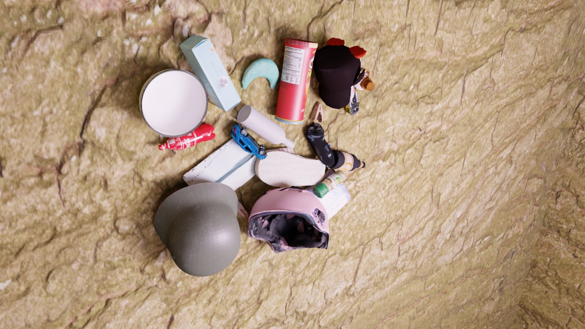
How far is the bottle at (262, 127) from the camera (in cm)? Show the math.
Edges: (239, 110), (294, 146)
True size ≈ 17.9 cm
Size in the image = √((294 - 239)² + (146 - 110)²) = 66 px
Focal length ≈ 420 px
Depth = focal length × true size / size in the image = 420 × 17.9 / 66 = 113.9 cm
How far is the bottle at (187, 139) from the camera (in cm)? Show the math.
Edges: (158, 148), (214, 129)
True size ≈ 14.3 cm
Size in the image = √((214 - 158)² + (148 - 129)²) = 59 px
Depth = focal length × true size / size in the image = 420 × 14.3 / 59 = 101.8 cm
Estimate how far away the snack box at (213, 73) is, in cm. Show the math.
Edges: (190, 36), (231, 108)
True size ≈ 19.4 cm
Size in the image = √((231 - 190)² + (108 - 36)²) = 83 px
Depth = focal length × true size / size in the image = 420 × 19.4 / 83 = 98.2 cm
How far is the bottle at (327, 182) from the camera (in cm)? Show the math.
Edges: (314, 194), (343, 173)
True size ≈ 11.2 cm
Size in the image = √((343 - 314)² + (194 - 173)²) = 36 px
Depth = focal length × true size / size in the image = 420 × 11.2 / 36 = 130.7 cm
